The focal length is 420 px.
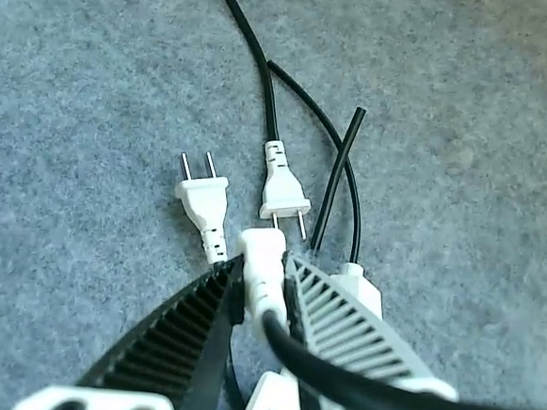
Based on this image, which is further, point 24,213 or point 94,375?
point 24,213

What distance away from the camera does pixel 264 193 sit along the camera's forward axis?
0.696ft

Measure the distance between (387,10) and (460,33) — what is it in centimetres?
5.6

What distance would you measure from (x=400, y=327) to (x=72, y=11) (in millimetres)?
231

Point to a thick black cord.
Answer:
[345,380]

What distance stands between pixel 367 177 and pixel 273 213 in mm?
62

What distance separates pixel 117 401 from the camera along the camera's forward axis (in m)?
0.073

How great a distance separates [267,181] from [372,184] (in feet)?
0.203

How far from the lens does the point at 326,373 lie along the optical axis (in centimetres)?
7.6

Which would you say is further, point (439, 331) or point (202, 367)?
point (439, 331)

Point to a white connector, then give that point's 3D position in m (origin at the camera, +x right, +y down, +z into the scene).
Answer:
(259, 284), at (-0.004, 0.022, 0.116)

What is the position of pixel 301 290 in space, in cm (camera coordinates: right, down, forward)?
(0.7, 2.2, 11.1)

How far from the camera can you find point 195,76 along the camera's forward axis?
22.6cm

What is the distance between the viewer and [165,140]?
0.211 m

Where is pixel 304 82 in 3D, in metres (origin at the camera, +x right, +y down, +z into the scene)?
(0.018, -0.070, 0.244)

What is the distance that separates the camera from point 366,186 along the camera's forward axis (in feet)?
0.768

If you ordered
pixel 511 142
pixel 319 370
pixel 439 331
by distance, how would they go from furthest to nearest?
pixel 511 142
pixel 439 331
pixel 319 370

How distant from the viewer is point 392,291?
22.0 cm

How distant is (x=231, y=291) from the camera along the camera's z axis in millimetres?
116
